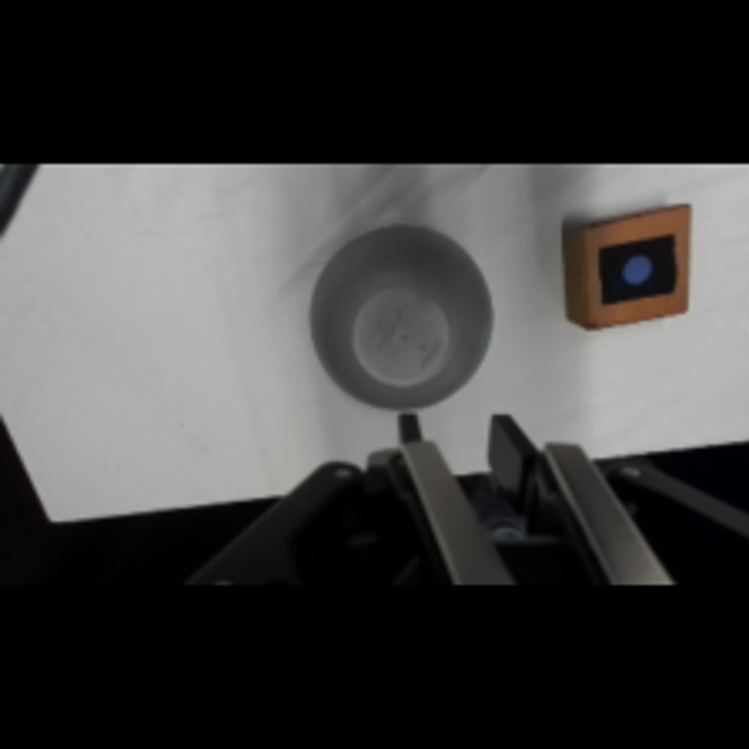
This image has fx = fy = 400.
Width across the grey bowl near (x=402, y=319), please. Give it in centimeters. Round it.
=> Roughly 16 cm.
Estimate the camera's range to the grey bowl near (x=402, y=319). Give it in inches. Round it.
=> Roughly 13 in.
